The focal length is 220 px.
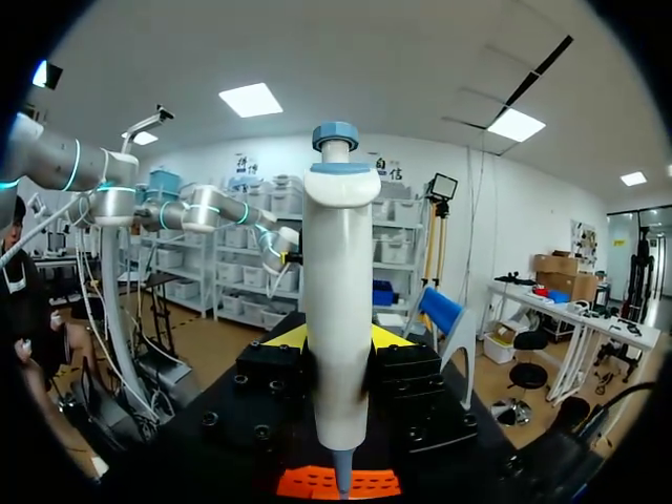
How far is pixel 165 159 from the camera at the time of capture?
3095 millimetres

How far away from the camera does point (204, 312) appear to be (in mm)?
2403

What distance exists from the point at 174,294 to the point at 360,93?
11.706 ft

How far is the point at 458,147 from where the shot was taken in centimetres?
259.4

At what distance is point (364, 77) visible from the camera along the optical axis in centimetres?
158.7

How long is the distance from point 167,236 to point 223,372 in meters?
2.290

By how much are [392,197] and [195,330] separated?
2.863 metres

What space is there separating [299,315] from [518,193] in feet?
11.243

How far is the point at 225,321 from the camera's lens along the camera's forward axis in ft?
7.986

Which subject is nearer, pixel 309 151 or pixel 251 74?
pixel 251 74

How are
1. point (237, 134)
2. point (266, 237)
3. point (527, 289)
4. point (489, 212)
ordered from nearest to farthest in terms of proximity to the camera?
point (266, 237)
point (527, 289)
point (489, 212)
point (237, 134)

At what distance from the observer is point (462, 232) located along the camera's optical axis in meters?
2.595

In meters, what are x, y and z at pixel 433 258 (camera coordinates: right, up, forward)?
(1.134, -0.161, 2.551)

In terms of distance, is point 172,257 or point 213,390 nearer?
point 213,390

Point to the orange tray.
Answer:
(370,484)

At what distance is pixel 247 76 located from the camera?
152.1cm

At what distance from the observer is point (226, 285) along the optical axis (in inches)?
92.77

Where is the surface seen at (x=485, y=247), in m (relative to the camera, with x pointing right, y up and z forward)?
(1.982, -0.022, 2.566)

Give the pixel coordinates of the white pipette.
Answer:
[342, 303]
